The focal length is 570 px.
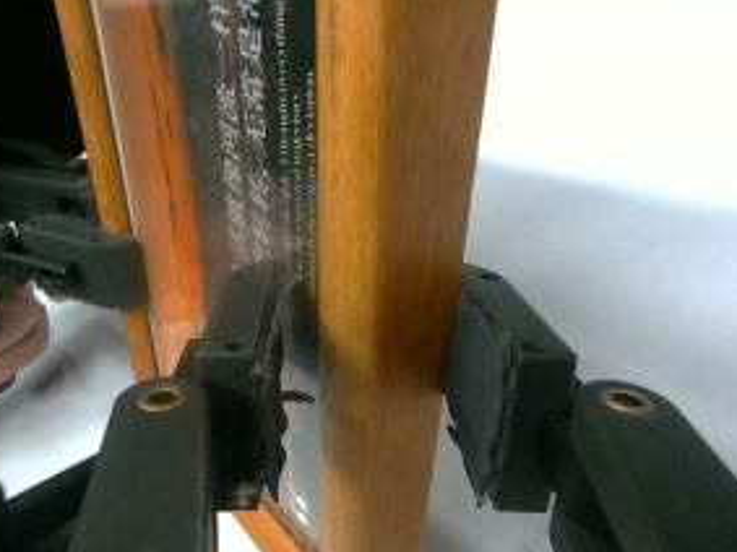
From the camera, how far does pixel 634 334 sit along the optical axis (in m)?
0.18

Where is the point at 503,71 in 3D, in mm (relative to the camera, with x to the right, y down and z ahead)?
(66, -101, 289)

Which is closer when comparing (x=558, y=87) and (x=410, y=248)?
(x=410, y=248)

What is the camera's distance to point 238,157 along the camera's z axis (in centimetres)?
9.4

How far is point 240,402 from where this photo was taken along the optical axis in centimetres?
7.2

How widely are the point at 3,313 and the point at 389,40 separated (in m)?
0.21

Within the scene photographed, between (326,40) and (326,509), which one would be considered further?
(326,509)

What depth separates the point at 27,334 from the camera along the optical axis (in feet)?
0.73

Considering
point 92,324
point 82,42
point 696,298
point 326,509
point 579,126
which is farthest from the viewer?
point 92,324

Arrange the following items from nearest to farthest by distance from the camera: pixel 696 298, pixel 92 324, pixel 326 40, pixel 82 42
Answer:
pixel 326 40 → pixel 82 42 → pixel 696 298 → pixel 92 324

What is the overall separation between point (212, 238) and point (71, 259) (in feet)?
0.24

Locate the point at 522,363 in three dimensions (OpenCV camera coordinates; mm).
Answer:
(19, 11, 74)

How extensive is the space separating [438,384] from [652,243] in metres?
0.13

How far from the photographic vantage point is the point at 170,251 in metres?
0.15

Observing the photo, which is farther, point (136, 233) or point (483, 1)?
point (136, 233)

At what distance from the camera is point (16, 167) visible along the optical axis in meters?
0.21

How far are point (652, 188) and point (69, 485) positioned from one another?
20.6 cm

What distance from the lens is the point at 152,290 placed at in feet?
0.56

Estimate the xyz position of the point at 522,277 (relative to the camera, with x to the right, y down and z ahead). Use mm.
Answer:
(53, 1, 207)

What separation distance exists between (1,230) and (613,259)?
0.20 metres

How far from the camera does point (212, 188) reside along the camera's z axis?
108 mm

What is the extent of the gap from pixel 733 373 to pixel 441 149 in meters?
0.13

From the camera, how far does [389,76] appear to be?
65 millimetres
